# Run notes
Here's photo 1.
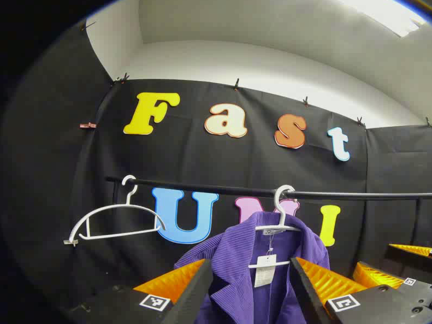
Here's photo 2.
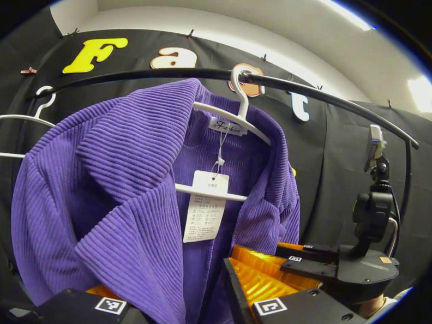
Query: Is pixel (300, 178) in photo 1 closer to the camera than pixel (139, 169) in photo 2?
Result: No
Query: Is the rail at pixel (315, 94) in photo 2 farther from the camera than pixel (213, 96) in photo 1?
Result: No
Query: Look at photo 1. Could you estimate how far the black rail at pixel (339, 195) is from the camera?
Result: Approx. 27.1 centimeters
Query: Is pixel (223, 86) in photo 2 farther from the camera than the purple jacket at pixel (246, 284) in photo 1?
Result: Yes
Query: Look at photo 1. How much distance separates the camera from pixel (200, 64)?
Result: Approx. 127.1 centimeters
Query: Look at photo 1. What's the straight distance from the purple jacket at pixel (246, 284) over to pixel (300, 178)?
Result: Approx. 77.6 centimeters
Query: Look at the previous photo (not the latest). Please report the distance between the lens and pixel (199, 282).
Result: Approx. 9.8 centimeters
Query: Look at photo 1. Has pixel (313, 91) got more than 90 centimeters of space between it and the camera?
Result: Yes
